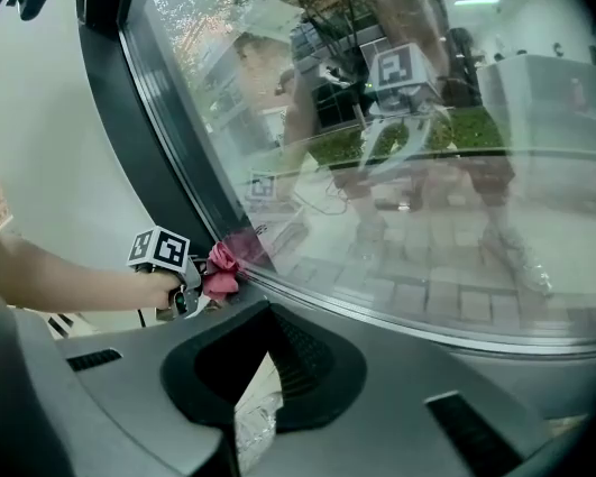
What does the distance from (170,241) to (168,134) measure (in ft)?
0.822

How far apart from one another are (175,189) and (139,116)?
190mm

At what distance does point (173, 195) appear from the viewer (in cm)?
31.1

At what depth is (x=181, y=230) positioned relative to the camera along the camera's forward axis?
349 millimetres

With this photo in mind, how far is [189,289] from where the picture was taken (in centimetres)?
27.2

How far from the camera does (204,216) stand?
1.230 feet

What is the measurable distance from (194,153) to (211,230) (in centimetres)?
20.0

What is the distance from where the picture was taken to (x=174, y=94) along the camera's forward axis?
0.246 m

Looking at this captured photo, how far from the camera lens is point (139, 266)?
213 millimetres

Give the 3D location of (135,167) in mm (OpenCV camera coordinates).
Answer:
(-344, -145, 240)

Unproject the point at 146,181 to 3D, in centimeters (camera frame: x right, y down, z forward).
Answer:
(-32.7, -11.9, 26.5)

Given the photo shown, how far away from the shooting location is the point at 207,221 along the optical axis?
1.252ft

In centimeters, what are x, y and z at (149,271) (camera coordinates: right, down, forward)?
(-24.8, 6.3, 22.1)

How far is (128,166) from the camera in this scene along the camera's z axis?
0.756 ft

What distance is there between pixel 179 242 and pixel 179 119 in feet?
0.964

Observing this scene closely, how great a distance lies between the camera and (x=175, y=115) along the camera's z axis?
0.265 meters

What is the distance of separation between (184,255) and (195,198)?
0.157m

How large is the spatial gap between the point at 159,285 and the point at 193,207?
20.1 centimetres
